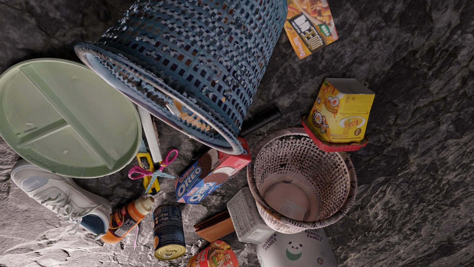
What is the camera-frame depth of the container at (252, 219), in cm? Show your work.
Edge pixels: (233, 196), (261, 242)
Real size across the view ≈ 14.0 cm
Size in the image = √((261 - 233)² + (242 - 196)²) = 54 px
Focal length ≈ 340 px
Distance from the camera = focal length × real size / size in the image = 340 × 14.0 / 54 = 88.1 cm
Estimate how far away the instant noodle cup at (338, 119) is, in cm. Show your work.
Edge pixels: (338, 78), (338, 151)
Real size across the view ≈ 14.9 cm
Size in the image = 151 - 78 = 73 px
Distance from the camera = focal length × real size / size in the image = 340 × 14.9 / 73 = 69.4 cm
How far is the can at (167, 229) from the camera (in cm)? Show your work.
Edge pixels: (165, 205), (170, 259)
Real size across the view ≈ 13.5 cm
Size in the image = √((170 - 165)² + (259 - 205)²) = 54 px
Distance from the camera = focal length × real size / size in the image = 340 × 13.5 / 54 = 85.0 cm
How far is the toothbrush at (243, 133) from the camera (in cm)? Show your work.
Edge pixels: (192, 158), (279, 110)
Real size across the view ≈ 21.0 cm
Size in the image = √((279 - 192)² + (158 - 110)²) = 99 px
Distance from the camera = focal length × real size / size in the image = 340 × 21.0 / 99 = 72.1 cm
